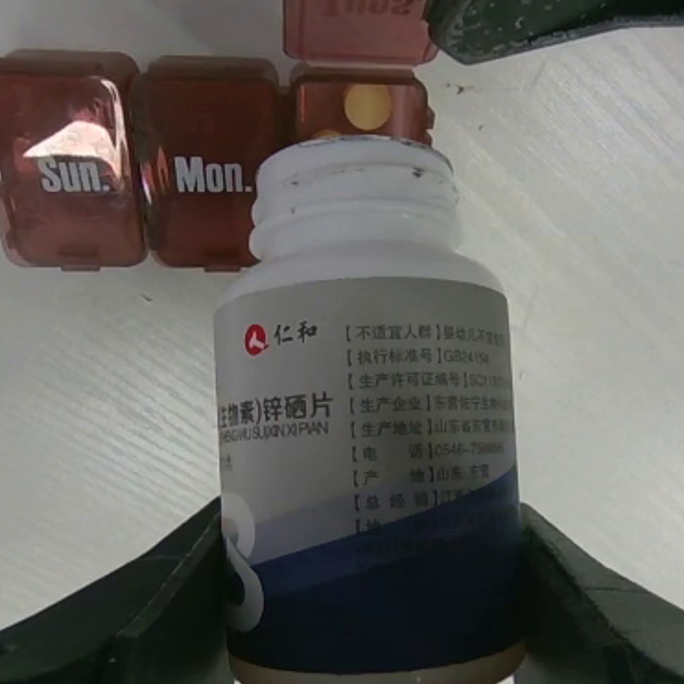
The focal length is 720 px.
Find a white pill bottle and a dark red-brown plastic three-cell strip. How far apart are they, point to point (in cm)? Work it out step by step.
White pill bottle: at (369, 482), depth ~ 9.9 cm
Dark red-brown plastic three-cell strip: at (98, 150), depth ~ 13.7 cm
Difference across the image ~ 8.0 cm
Depth difference = 13.7 - 9.9 = 3.8 cm
Straight-line distance = sqrt(difference across the image**2 + depth difference**2) = sqrt(8.0**2 + 3.8**2) = 8.9 cm
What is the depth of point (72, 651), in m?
0.07
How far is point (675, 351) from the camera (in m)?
0.20
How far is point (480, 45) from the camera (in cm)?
11.2
